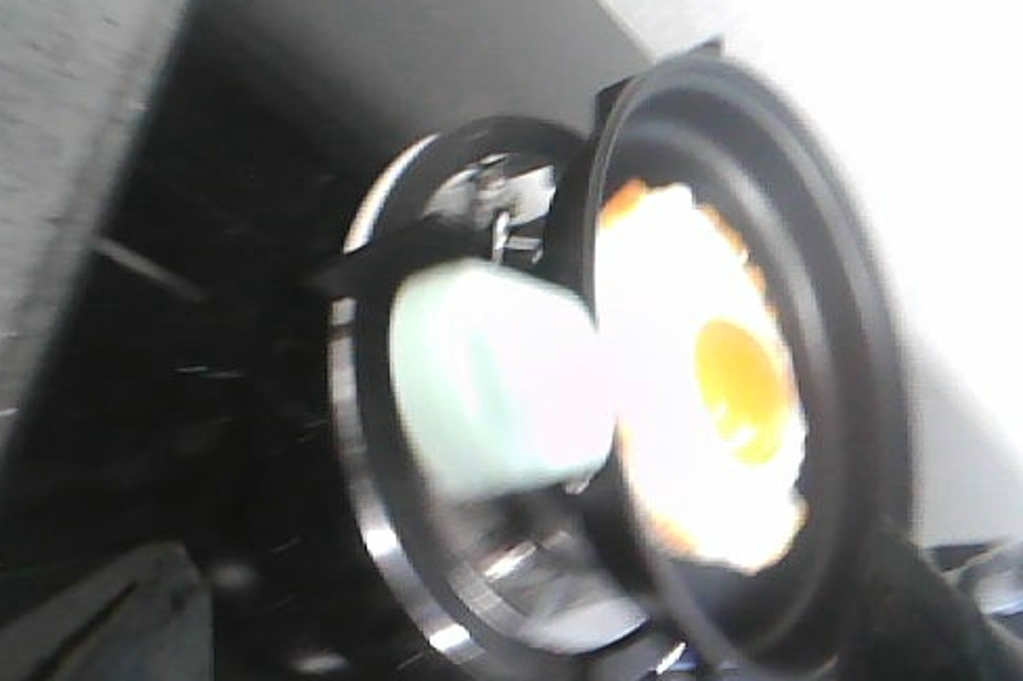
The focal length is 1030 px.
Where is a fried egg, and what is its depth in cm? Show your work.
Position in the image: (711, 426)
Opposite edges: (669, 185), (735, 569)
Size in the image = sqrt((735 - 669)**2 + (569 - 185)**2) = 390 px
True size ~ 10.2 cm
Distance from the camera = focal length * true size / size in the image = 1030 * 10.2 / 390 = 26.9 cm
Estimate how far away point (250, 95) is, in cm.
26.0
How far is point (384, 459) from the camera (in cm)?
25.6
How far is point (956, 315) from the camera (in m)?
0.693
